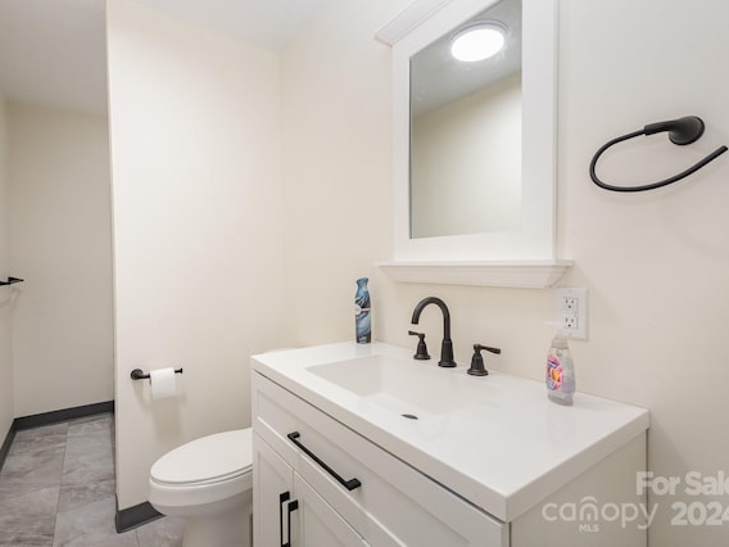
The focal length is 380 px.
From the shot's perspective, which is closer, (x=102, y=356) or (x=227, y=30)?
(x=227, y=30)

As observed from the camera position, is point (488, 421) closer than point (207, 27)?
Yes

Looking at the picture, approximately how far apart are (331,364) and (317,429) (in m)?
0.31

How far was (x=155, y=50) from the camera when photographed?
6.06ft

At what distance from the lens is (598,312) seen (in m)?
0.91

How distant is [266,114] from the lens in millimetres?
2220

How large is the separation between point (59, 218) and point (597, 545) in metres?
3.78

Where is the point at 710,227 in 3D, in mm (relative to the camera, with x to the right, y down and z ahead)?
(681, -90, 753)

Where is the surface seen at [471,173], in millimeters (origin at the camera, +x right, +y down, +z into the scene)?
(341, -318, 1208)

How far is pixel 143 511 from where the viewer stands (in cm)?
178

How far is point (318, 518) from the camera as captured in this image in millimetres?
932

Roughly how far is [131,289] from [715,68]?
83.5 inches

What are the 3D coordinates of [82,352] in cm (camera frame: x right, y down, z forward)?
(-232, 65, 305)

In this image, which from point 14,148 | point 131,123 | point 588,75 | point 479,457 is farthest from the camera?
point 14,148

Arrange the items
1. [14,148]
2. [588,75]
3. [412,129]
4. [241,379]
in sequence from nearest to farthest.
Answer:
[588,75] → [412,129] → [241,379] → [14,148]

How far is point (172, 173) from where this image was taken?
189cm

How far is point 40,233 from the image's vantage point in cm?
289

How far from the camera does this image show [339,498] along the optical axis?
85 cm

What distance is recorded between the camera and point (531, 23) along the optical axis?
3.27 feet

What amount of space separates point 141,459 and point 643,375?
6.74ft

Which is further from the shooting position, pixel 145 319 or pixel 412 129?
pixel 145 319

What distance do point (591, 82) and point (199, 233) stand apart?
1797 millimetres

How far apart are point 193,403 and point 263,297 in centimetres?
67
